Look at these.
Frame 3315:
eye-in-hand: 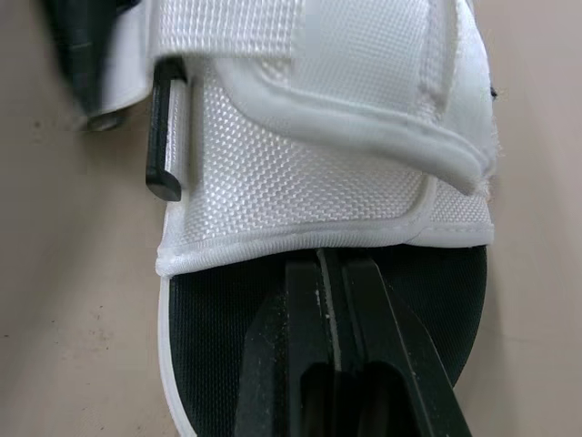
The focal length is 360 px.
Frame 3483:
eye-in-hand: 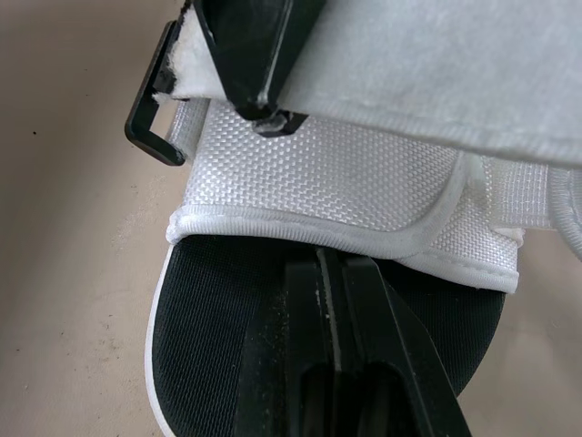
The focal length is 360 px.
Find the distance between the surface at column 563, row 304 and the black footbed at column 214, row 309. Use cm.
11.8 centimetres
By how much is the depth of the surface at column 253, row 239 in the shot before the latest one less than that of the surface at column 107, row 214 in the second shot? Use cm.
3.2 centimetres
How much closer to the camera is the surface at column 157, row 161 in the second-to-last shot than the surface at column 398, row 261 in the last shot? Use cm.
2.3 centimetres
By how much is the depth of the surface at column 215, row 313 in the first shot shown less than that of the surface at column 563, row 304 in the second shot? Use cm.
3.3 centimetres
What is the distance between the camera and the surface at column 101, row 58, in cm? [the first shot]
9.7 centimetres
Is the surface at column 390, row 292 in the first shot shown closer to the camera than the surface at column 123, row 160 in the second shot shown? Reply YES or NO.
YES
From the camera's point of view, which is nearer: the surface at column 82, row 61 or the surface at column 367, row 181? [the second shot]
the surface at column 367, row 181
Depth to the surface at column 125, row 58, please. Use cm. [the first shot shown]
9.1 centimetres
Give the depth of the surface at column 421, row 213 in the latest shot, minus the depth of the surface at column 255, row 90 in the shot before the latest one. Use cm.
2.4 centimetres
